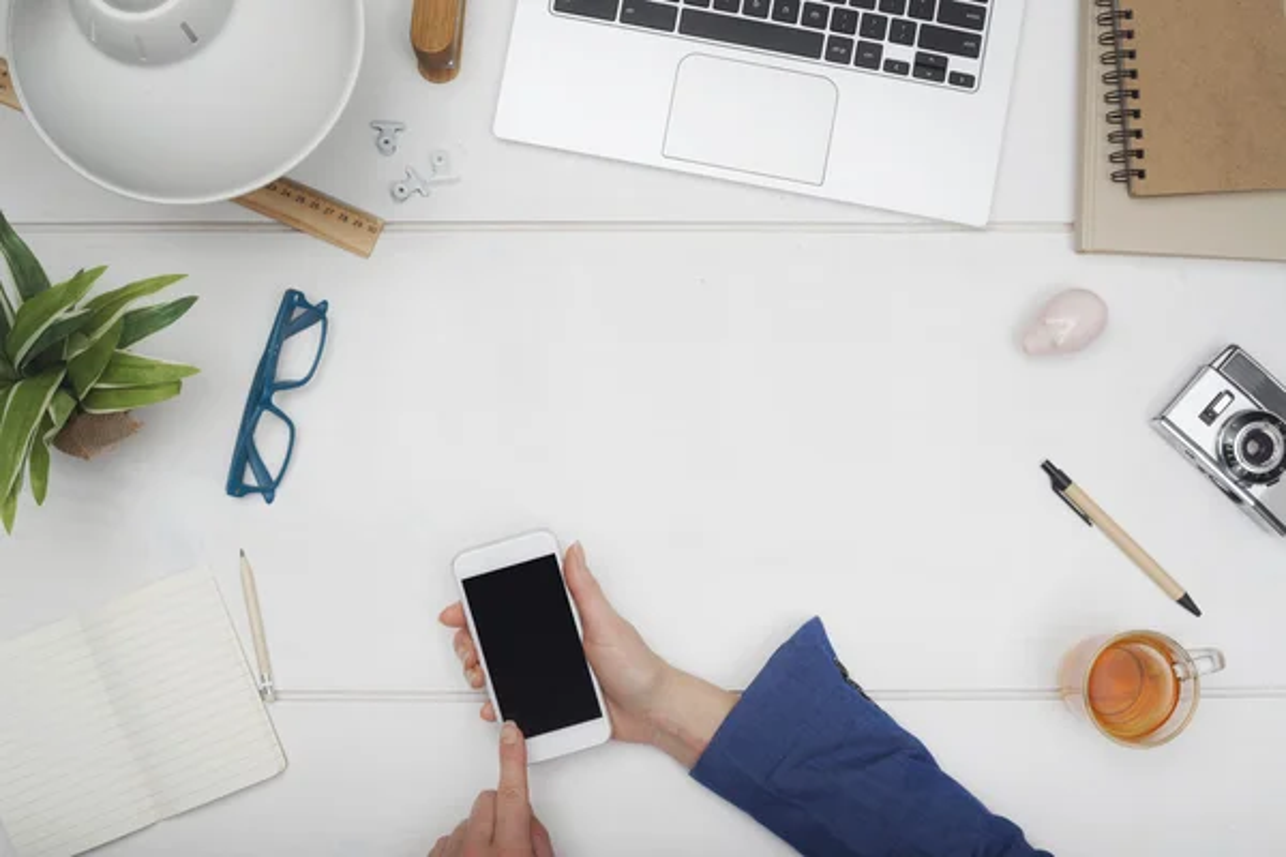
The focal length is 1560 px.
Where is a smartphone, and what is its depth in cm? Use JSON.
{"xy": [532, 643], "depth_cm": 100.7}
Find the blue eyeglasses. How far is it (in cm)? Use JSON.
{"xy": [266, 391], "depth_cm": 99.8}
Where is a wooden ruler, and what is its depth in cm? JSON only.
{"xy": [316, 215], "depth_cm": 101.3}
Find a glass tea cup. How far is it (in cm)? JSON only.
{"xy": [1137, 684], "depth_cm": 99.8}
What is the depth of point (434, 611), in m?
1.012
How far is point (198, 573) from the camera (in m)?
1.001
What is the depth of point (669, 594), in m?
1.014
